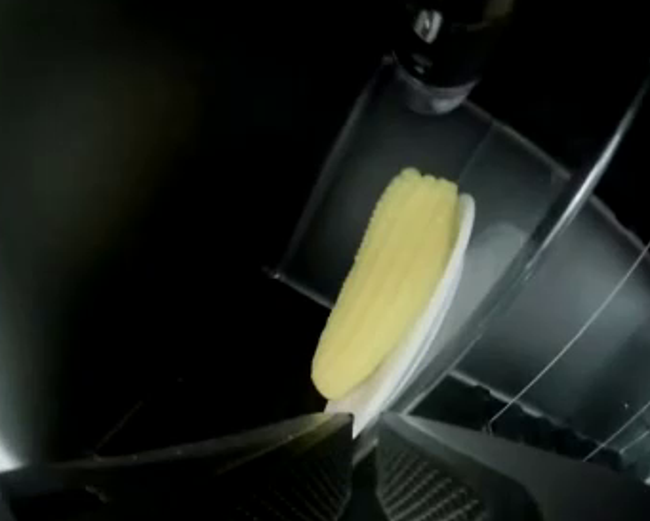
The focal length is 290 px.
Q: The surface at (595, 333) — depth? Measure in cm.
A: 27.0 cm
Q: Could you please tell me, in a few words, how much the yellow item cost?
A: Can't tell from the photo.
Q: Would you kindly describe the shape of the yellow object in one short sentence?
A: It is long with rounded ends and ridges along its length.
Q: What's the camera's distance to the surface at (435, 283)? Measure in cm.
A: 13.2 cm
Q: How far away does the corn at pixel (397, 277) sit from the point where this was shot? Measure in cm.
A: 13.2 cm
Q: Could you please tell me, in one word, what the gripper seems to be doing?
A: Grasping
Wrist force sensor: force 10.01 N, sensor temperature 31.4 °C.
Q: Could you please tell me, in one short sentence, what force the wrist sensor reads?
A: The wrist sensor reads a force of 10.01 N.
